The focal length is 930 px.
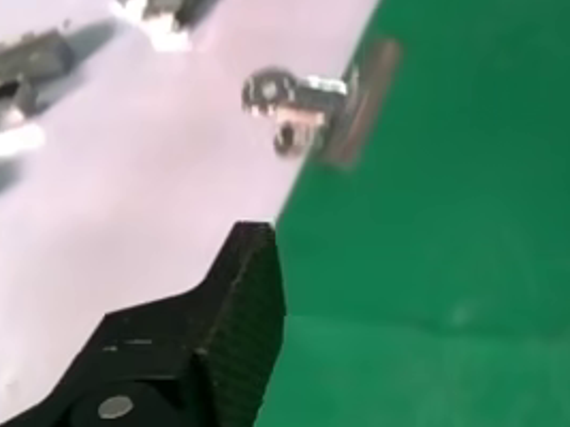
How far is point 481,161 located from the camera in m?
0.36

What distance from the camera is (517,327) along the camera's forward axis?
30.6 cm

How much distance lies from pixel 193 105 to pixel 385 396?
36.6 cm

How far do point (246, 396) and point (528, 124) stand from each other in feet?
0.81

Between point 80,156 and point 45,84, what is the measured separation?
9.5cm

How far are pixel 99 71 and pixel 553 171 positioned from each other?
0.44 m

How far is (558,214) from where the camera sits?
12.84 inches

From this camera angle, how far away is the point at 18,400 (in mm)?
539

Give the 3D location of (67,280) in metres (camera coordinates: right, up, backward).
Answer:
(-0.121, -0.039, -0.582)

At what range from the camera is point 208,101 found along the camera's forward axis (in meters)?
0.64

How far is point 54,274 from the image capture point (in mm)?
590

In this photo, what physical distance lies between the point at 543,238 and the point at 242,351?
20.6cm

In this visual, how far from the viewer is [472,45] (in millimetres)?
399

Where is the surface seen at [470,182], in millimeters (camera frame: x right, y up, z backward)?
(71, 12, -352)

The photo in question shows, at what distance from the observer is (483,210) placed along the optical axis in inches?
13.45

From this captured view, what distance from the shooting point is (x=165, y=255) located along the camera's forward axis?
56.3 cm

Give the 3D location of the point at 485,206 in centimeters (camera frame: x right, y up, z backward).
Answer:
(7.5, 0.3, -34.2)
